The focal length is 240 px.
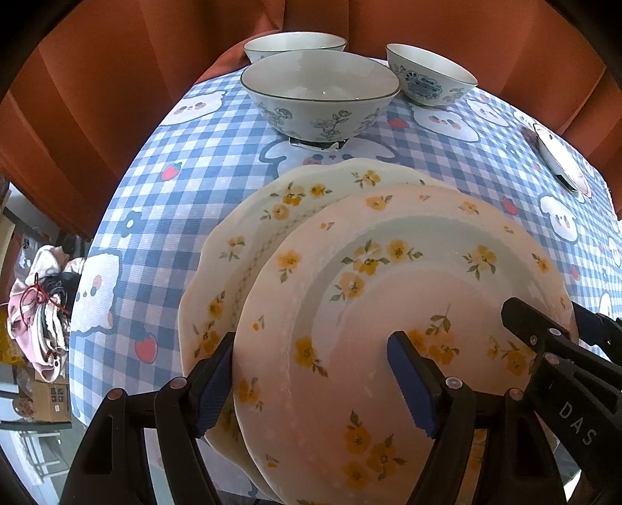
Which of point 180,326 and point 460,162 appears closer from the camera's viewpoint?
point 180,326

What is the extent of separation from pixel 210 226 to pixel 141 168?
0.454 ft

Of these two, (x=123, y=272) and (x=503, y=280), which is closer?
(x=503, y=280)

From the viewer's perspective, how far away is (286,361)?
95 mm

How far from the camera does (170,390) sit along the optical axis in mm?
65

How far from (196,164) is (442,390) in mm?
246

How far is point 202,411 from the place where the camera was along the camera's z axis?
6.5 centimetres

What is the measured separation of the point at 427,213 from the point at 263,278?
94mm

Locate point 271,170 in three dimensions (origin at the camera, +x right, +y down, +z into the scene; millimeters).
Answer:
(-35, -85, 187)

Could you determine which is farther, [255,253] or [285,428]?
[255,253]

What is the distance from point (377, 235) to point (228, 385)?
102mm

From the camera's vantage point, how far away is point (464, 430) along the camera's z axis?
0.150 ft

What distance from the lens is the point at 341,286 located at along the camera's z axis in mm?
119

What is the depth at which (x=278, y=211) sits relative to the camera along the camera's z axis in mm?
140

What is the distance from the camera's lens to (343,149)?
0.651 ft

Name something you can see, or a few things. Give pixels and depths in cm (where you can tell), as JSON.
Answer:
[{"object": "big bowl", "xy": [319, 97]}, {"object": "cream plate", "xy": [249, 249], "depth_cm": 13.4}]

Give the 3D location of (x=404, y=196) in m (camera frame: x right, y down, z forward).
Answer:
(0.052, -0.043, 0.125)

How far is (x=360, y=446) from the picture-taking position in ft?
0.295
